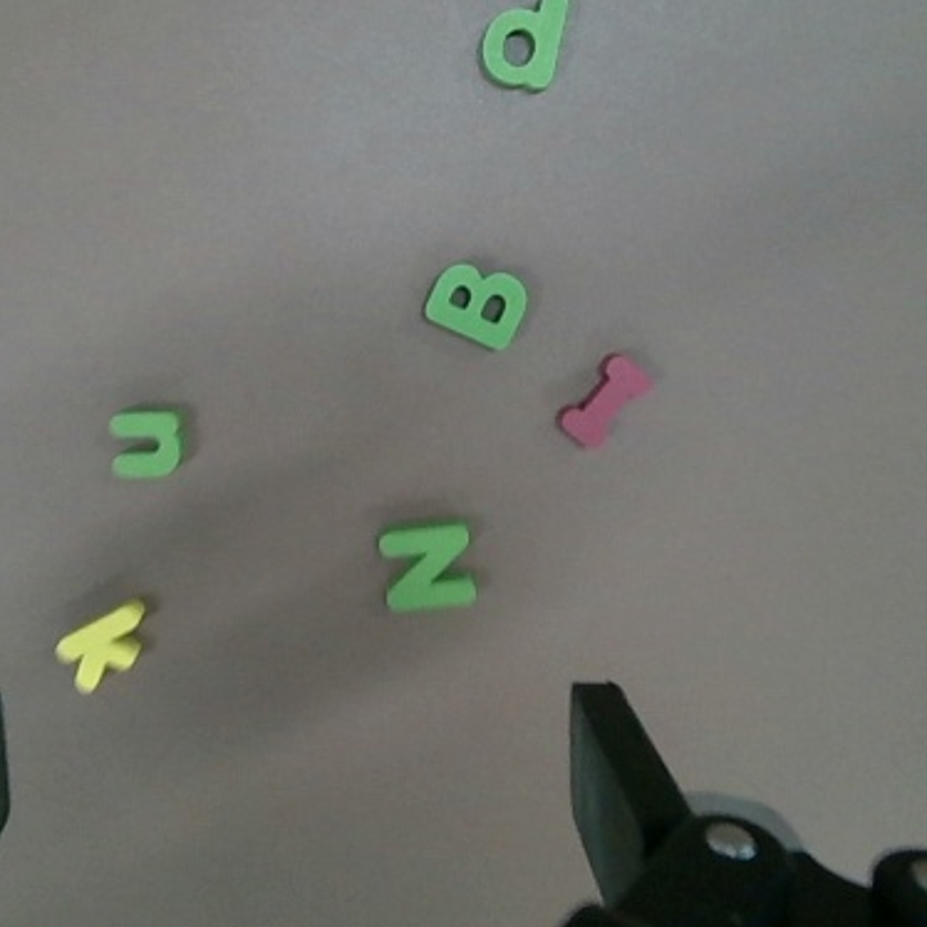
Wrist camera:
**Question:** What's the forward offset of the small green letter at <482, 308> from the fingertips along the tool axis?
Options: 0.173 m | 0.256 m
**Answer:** 0.173 m

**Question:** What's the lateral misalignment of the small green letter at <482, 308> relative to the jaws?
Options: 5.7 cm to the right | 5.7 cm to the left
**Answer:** 5.7 cm to the right

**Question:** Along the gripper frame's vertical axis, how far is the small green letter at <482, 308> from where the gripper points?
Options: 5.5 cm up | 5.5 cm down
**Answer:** 5.5 cm up

